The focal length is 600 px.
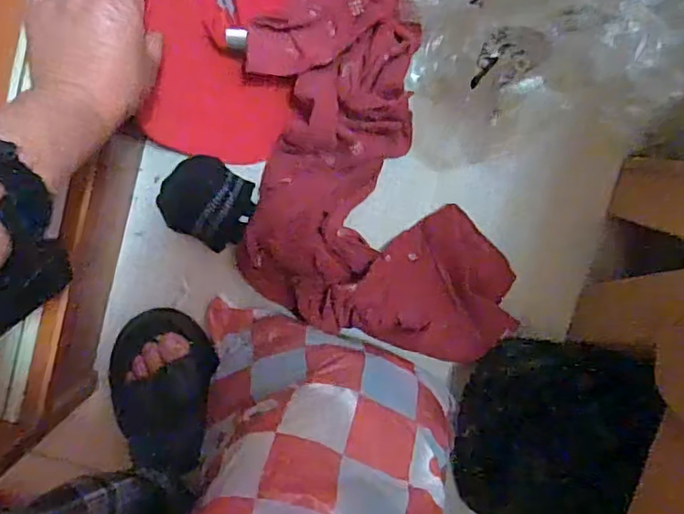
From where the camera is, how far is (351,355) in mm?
490

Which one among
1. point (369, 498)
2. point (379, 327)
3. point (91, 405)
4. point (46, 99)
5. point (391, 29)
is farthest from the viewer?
point (91, 405)

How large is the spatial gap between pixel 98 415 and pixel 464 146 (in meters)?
0.431

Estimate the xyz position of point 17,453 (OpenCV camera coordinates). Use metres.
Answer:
(-0.254, 0.153, 0.480)

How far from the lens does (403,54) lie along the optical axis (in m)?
0.461

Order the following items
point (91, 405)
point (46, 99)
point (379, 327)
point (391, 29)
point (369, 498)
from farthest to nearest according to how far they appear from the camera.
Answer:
1. point (91, 405)
2. point (379, 327)
3. point (391, 29)
4. point (369, 498)
5. point (46, 99)

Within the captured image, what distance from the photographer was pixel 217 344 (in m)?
0.550

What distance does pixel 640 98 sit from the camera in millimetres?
323

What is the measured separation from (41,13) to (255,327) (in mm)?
300

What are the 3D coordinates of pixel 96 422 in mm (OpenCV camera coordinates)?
(-237, 158, 588)

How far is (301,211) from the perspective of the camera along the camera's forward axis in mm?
525

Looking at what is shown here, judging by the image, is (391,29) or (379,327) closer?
(391,29)

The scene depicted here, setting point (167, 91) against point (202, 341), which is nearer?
point (167, 91)

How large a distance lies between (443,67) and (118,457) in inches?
18.36

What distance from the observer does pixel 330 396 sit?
455 millimetres

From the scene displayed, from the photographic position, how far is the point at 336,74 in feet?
1.566

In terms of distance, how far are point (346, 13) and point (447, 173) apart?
168 millimetres

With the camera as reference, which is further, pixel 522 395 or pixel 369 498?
pixel 522 395

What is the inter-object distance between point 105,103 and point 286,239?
0.211m

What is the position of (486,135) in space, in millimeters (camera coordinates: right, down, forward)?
(127, -108, 526)

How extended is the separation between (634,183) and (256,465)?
36.8cm

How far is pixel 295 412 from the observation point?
1.447 feet

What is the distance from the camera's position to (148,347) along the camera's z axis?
22.22 inches
